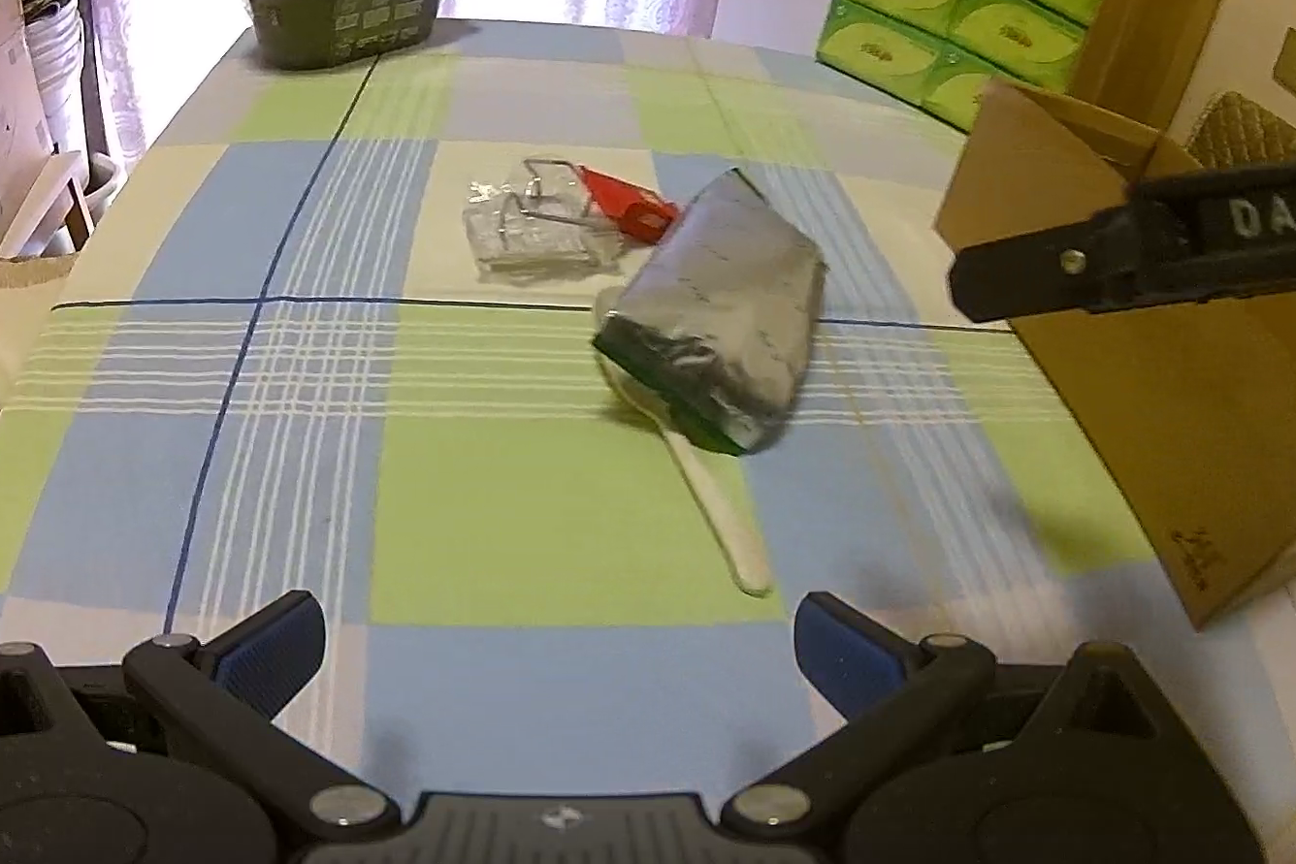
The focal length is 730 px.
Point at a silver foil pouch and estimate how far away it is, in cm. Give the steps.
Position in the image: (714, 326)
Endpoints: (651, 256), (804, 370)
Size in pixels = sqrt((804 - 651)^2 + (370 - 256)^2) = 191 px
Actual size: about 8.1 cm
Depth = focal length * actual size / size in pixels = 730 * 8.1 / 191 = 31.0 cm
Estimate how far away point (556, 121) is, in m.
0.489
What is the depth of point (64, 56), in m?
1.012
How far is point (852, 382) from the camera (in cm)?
33.7
